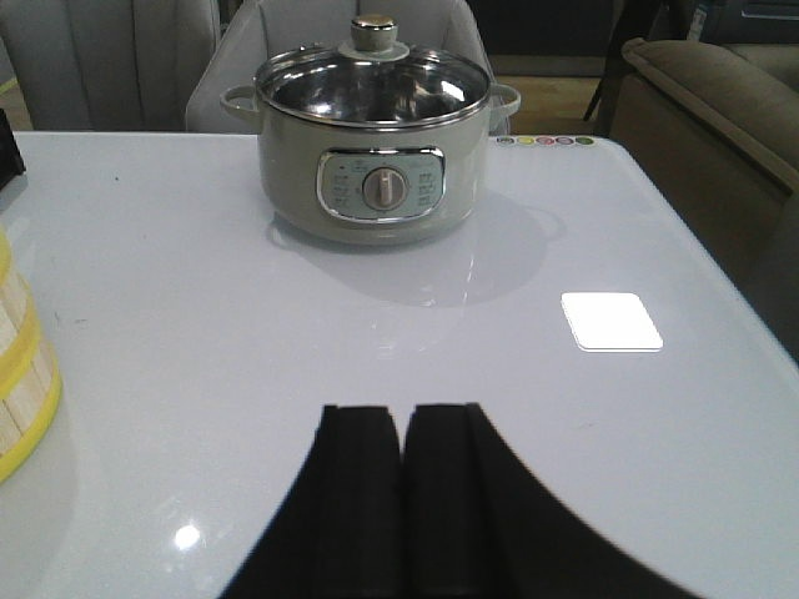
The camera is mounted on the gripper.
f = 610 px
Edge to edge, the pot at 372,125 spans 0.256 m.
